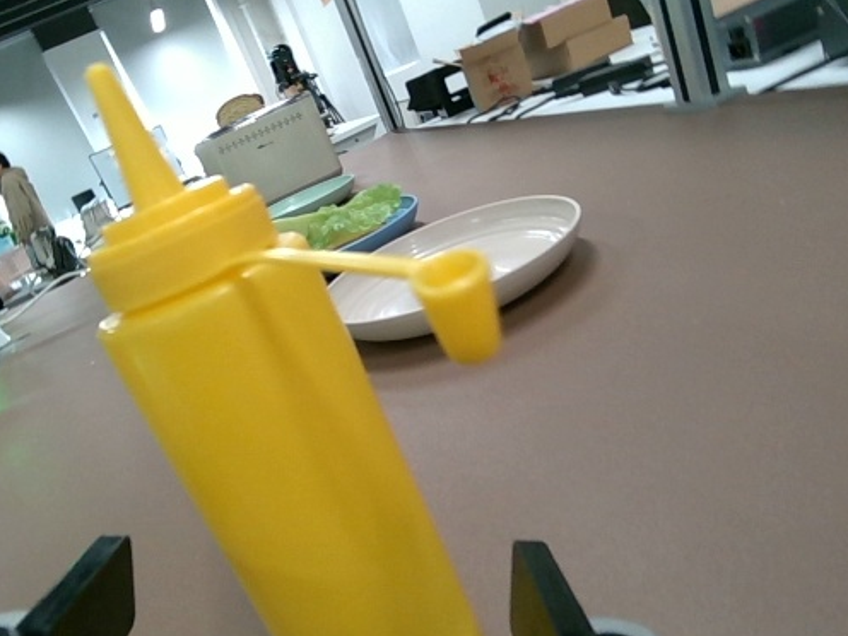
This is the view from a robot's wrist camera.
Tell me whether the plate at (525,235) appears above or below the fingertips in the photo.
Above

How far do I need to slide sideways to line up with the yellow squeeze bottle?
0.6 inches to the left

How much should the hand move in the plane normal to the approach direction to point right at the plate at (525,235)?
5.1 inches to the right; 3.2 inches up

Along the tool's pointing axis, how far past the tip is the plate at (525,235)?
Approximately 13.5 inches

